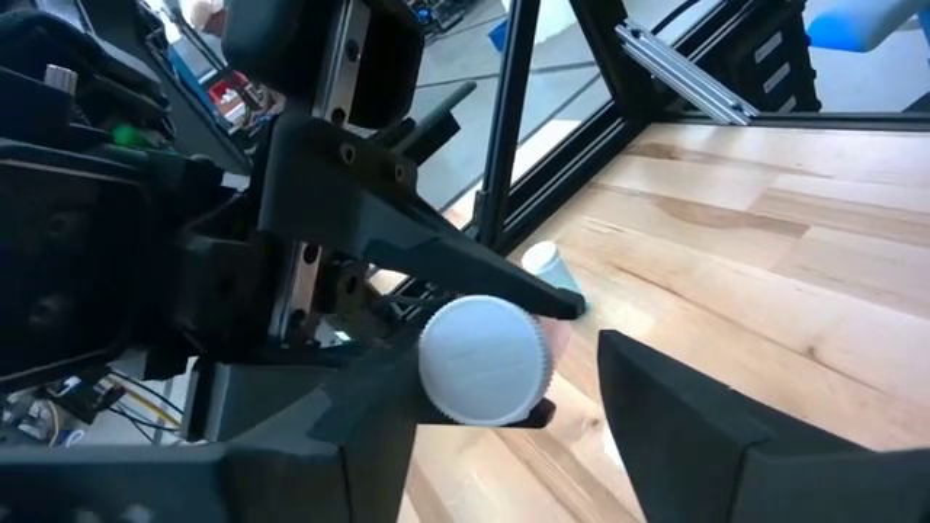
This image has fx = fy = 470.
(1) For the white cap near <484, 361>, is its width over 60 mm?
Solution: Nope
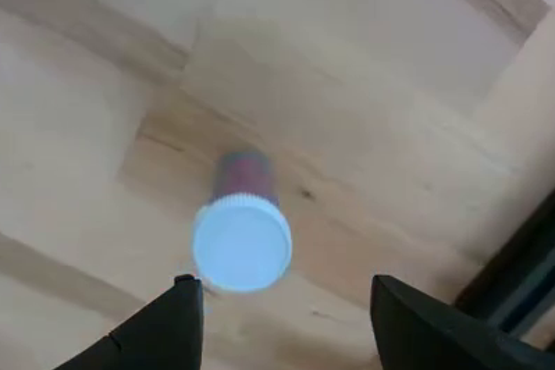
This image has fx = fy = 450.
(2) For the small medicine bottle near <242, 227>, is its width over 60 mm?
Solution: Nope
